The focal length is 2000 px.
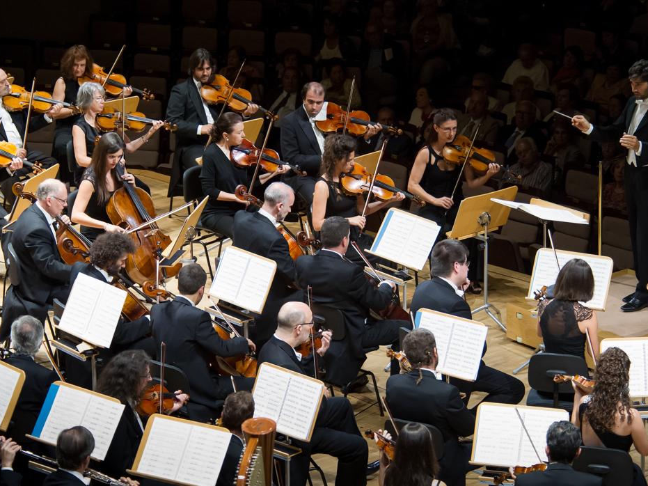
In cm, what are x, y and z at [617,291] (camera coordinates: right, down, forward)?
(211, 35, 1444)

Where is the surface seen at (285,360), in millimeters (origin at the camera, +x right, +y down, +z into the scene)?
(-189, 579, 9897)

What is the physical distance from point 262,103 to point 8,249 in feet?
29.1

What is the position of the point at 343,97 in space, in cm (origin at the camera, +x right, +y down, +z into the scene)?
(19, -141, 1953)

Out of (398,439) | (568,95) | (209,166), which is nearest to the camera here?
(398,439)

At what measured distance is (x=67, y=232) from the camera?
12280mm

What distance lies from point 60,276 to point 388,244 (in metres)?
2.08

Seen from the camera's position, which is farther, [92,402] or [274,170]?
[274,170]

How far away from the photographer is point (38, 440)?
9.13 metres

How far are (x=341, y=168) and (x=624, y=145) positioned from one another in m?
1.94

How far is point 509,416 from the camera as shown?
29.8 feet

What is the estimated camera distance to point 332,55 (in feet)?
69.2

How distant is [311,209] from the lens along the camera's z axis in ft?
45.0

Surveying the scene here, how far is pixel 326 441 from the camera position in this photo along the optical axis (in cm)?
970

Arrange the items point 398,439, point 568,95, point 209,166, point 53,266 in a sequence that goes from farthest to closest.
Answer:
point 568,95 → point 209,166 → point 53,266 → point 398,439

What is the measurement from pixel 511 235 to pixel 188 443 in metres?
7.94

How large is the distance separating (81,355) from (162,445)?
73.8 inches

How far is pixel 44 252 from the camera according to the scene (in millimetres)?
11810

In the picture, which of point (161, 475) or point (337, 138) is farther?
point (337, 138)

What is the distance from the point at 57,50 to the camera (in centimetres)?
2231

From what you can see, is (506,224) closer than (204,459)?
No

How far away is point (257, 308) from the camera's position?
10965 mm

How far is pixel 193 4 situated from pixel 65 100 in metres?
7.08
